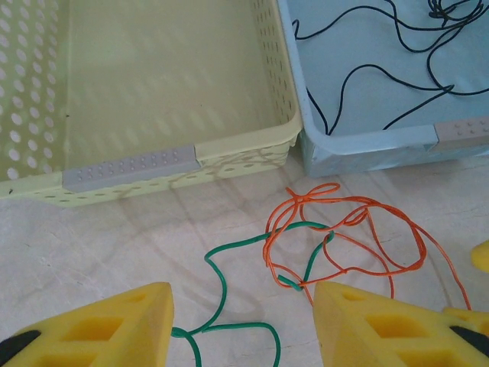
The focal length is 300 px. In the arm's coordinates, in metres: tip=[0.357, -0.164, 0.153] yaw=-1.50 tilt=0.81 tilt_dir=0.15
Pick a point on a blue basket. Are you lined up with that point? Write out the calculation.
Blue basket: pixel (367, 149)
Spot straight below the gripper: (255, 295)
Error right in the picture ≈ 0.062 m
Error up in the picture ≈ 0.070 m
Picture right, in the arm's axes = (cos(yaw), sin(yaw)) = (cos(-1.50), sin(-1.50)) = (0.071, -0.997)
Picture up, in the arm's axes = (-sin(yaw), cos(yaw)) = (0.997, 0.071)
Move = error right * picture right + error up * picture up = 0.062 * (0.071, -0.997) + 0.070 * (0.997, 0.071) = (0.074, -0.057) m
New position = tip + move = (0.357, -0.164) + (0.074, -0.057) = (0.431, -0.221) m
Distance to move = sqrt(0.074^2 + (-0.057)^2) = 0.093 m
Lined up (within 0.02 m)? 0.093 >= 0.02, so no
